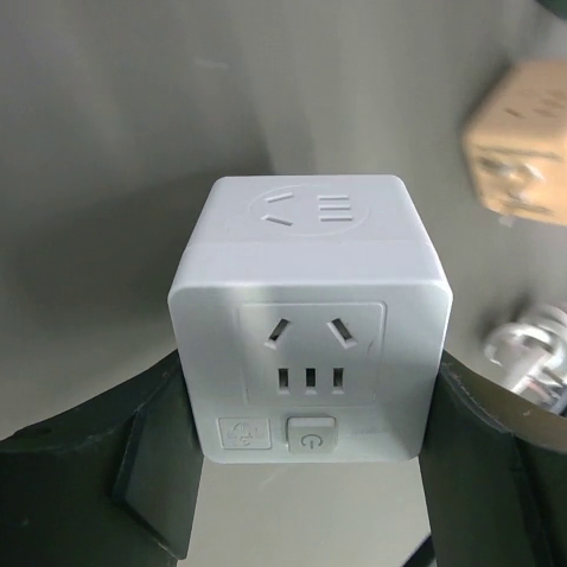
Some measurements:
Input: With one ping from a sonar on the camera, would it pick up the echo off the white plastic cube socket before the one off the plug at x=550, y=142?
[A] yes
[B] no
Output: A
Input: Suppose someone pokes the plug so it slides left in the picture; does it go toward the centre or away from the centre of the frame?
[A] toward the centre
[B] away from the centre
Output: A
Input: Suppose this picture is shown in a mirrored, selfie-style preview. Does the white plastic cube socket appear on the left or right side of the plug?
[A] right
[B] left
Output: A
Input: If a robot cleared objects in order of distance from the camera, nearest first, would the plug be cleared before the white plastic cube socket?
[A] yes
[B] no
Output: B
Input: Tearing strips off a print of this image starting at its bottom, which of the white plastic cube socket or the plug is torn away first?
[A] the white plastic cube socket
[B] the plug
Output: A
